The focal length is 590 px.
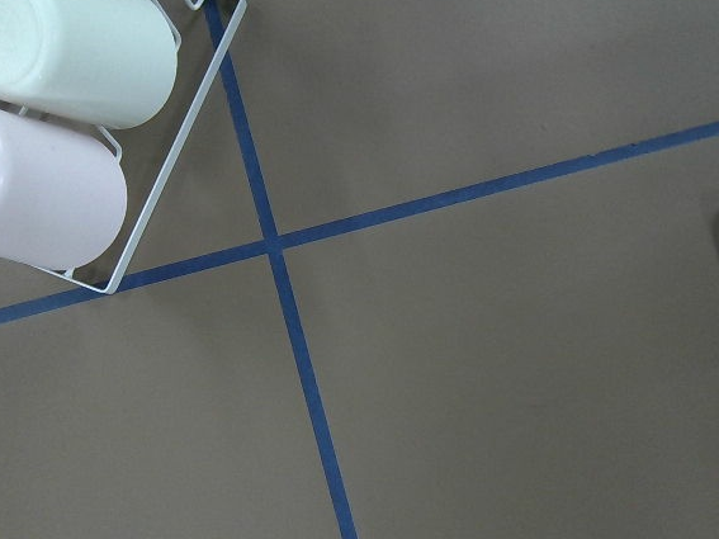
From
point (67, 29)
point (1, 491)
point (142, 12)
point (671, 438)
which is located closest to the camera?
point (67, 29)

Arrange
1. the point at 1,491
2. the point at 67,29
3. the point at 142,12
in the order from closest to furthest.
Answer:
the point at 67,29, the point at 142,12, the point at 1,491

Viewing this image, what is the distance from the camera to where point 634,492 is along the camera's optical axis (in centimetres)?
39.5

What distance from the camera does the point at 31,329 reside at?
38.7cm

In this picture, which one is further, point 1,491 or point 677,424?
point 677,424

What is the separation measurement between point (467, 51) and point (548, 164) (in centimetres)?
9.9

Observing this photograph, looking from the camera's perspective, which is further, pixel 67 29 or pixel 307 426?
pixel 307 426

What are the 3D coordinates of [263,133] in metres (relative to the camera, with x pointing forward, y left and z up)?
(0.410, 0.067, 0.094)

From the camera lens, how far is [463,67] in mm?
422

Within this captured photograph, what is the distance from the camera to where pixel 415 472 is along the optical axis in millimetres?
390

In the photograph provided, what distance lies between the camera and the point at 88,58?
26.2cm

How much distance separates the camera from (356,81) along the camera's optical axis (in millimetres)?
417

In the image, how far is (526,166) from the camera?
1.366ft

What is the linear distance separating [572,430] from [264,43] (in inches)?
13.43

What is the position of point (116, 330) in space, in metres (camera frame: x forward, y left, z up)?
(0.390, 0.162, -0.040)

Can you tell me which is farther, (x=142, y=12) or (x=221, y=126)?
(x=221, y=126)

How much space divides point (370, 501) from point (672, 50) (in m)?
0.384

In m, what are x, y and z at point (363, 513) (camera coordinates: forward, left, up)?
(0.385, -0.002, -0.160)

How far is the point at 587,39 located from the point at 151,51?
0.304 m

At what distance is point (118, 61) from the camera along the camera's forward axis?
27.8cm

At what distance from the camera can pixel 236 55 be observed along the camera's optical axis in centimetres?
41.5

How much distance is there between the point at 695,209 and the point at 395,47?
242 mm

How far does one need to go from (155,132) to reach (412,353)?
23.2 cm
